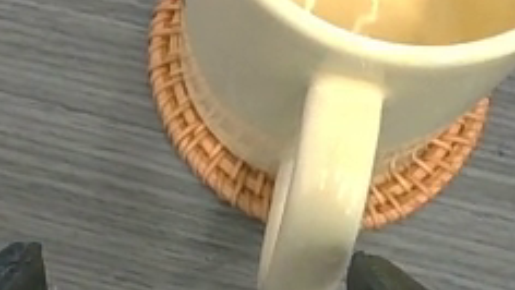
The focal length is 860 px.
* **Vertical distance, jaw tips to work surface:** 83 mm
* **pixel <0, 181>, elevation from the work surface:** 0 mm
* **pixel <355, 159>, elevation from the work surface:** 89 mm
